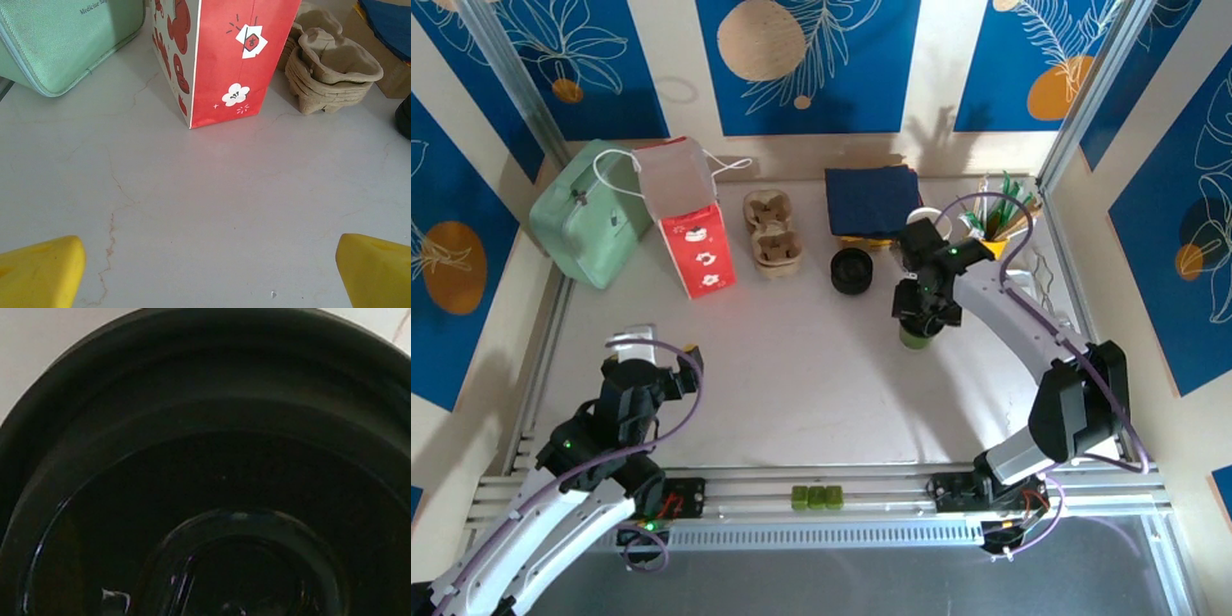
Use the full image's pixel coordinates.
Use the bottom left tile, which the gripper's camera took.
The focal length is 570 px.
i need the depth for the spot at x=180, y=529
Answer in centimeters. 8.8
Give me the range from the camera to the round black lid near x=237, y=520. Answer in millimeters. 86
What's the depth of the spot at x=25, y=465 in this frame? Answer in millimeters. 101
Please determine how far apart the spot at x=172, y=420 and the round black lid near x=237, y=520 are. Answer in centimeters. 1.8
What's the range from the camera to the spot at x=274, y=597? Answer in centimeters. 9.3
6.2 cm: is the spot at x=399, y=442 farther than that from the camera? yes
